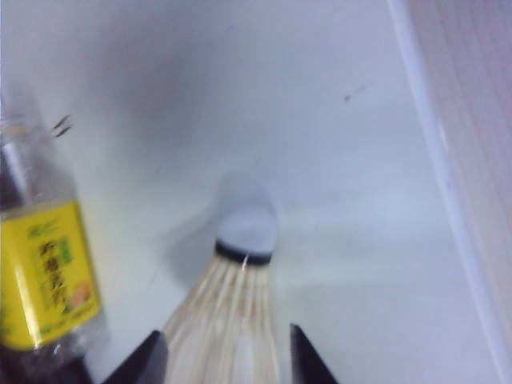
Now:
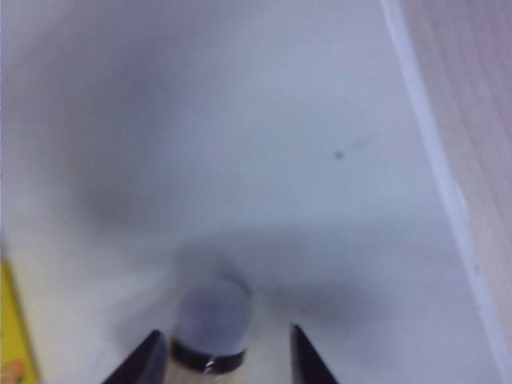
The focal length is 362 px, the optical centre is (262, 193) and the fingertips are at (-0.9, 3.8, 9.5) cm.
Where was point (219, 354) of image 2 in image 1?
[253, 252]
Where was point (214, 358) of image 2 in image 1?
[247, 255]
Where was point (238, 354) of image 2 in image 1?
[265, 255]
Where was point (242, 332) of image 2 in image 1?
[269, 240]
